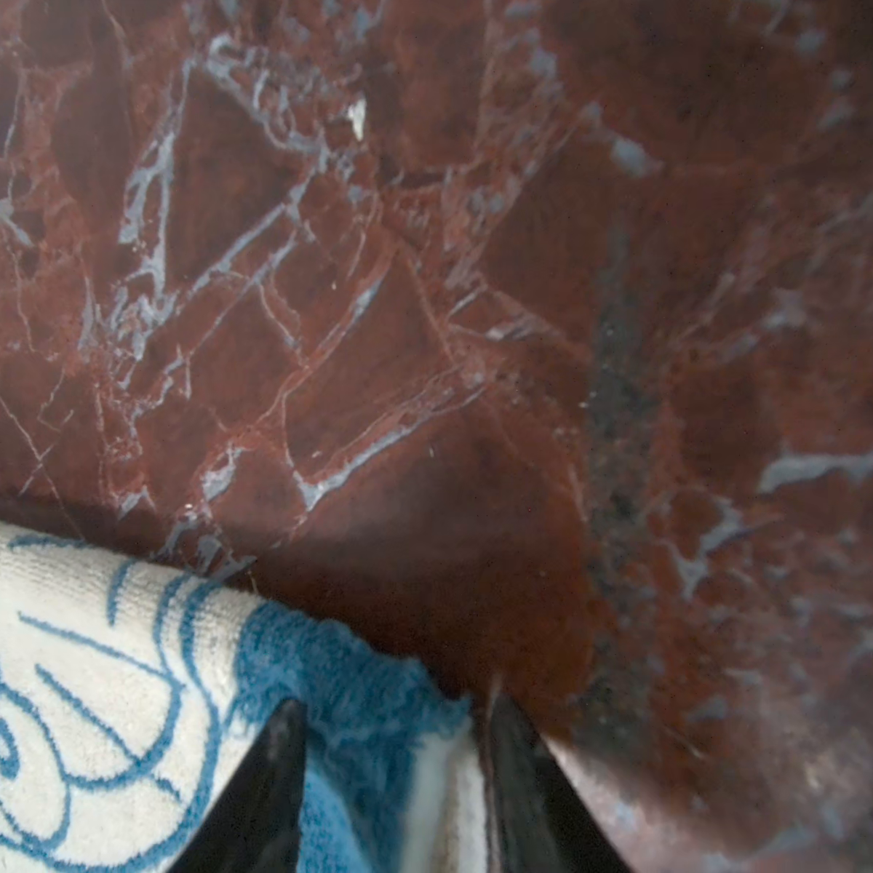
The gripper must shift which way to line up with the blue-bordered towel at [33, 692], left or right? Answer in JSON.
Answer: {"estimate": "left"}
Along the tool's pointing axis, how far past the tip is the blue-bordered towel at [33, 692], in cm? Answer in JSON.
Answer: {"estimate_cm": 4.4}
